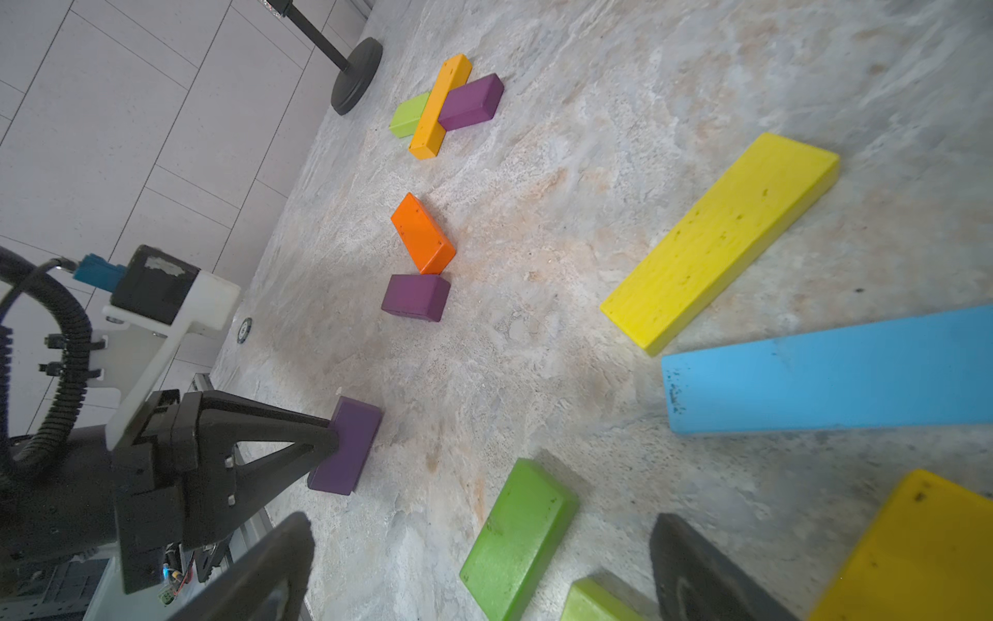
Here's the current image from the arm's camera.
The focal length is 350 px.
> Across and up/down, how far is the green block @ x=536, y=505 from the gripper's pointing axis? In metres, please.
right by 0.024 m; down by 0.047 m
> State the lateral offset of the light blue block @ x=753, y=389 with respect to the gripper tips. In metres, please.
right by 0.092 m
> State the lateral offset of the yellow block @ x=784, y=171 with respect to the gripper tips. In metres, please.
right by 0.114 m
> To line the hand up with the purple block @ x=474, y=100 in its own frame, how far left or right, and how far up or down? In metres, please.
left by 0.009 m; up by 0.117 m
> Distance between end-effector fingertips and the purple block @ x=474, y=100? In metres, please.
0.299 m
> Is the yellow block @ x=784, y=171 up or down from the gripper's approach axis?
up
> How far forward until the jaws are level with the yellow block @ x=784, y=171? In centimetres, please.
8.1 cm
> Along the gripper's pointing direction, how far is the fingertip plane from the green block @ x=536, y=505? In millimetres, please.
44 mm
